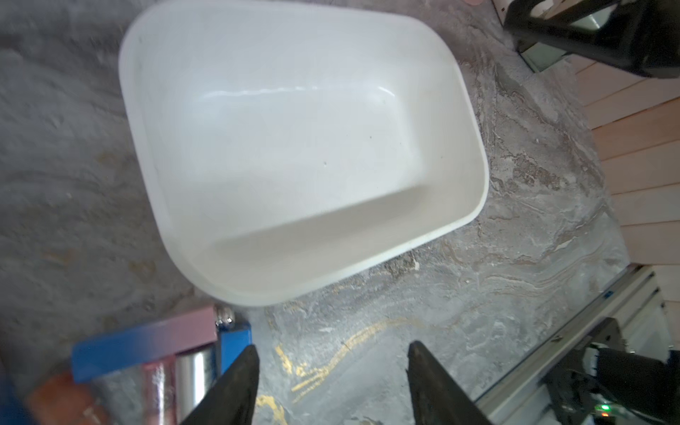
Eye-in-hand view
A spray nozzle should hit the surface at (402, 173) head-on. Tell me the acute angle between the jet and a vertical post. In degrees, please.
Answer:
roughly 1 deg
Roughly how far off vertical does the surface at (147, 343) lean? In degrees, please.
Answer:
roughly 88 deg
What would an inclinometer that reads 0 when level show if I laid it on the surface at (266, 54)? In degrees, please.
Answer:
roughly 79 deg
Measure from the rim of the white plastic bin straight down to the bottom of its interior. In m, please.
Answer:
roughly 0.063 m
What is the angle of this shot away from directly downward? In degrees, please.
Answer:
roughly 26 deg
